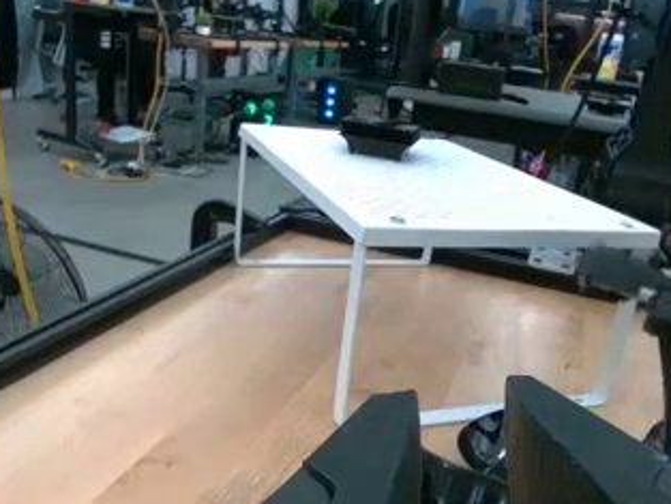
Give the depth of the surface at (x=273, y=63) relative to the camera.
about 4.48 m
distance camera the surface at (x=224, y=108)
about 4.69 m
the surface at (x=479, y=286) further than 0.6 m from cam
yes
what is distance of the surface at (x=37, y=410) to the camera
about 0.42 m
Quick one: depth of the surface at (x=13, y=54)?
about 5.09 m
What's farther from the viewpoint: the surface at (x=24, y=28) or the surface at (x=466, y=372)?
the surface at (x=24, y=28)
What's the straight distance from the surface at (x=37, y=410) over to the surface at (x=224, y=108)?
about 4.43 m
